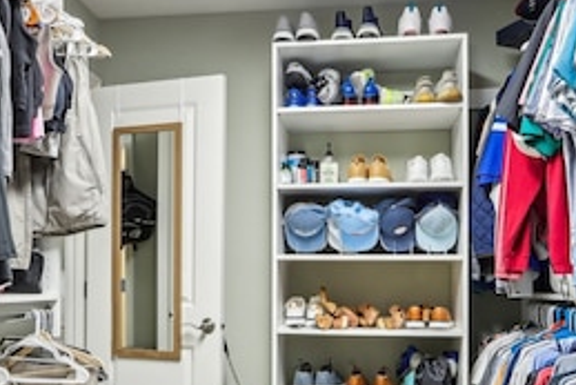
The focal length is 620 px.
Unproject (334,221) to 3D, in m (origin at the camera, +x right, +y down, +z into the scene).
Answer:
(0.21, 0.14, 2.78)

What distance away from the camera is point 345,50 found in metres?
2.90

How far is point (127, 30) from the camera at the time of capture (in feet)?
10.9

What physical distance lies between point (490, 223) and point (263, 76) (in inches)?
53.6

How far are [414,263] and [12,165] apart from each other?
1.94 metres

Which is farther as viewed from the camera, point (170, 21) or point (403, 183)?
point (170, 21)

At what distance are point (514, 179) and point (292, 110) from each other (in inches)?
44.2

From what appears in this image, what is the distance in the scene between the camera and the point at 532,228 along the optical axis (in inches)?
79.1

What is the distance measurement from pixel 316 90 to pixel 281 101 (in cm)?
17

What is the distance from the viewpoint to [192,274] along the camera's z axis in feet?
9.11

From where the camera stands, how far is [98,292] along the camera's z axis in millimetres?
2852

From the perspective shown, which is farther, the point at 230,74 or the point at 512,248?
the point at 230,74

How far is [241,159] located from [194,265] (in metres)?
0.65

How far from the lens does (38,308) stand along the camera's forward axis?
2268 millimetres

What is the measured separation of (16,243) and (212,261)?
1088 mm

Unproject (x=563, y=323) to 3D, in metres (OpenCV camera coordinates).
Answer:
(0.96, 0.46, 2.11)

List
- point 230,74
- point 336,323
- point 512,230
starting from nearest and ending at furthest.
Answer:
point 512,230 < point 336,323 < point 230,74

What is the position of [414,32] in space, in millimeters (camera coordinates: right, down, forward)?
(548, -671, 2830)

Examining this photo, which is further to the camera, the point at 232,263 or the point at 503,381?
the point at 232,263

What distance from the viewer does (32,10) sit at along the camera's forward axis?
187 centimetres

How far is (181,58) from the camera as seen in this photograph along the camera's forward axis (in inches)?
128

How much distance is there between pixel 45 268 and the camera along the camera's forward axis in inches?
89.7

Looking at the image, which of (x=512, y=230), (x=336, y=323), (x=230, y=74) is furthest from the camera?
(x=230, y=74)
